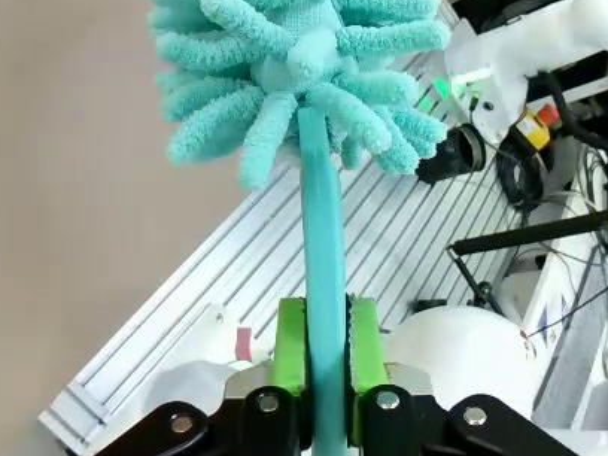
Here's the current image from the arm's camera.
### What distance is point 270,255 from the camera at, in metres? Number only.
0.697

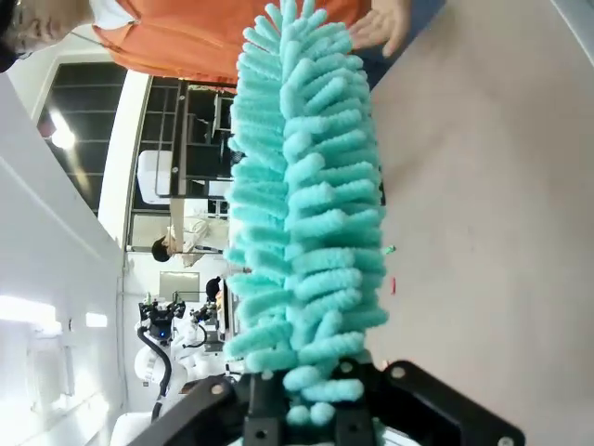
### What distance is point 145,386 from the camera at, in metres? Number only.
4.878

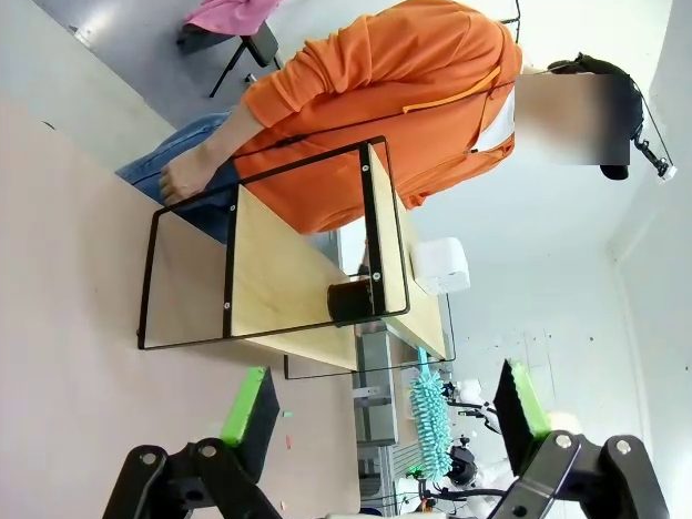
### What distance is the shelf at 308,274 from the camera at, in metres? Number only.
0.662

